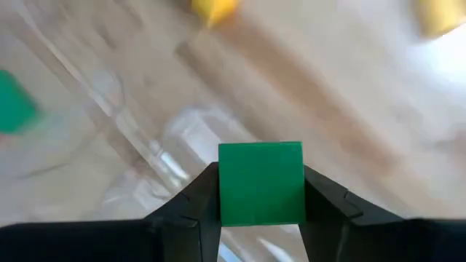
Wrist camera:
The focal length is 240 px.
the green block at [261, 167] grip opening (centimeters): 3.0
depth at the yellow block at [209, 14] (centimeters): 23.9
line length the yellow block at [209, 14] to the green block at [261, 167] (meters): 0.207
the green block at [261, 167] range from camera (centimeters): 8.3
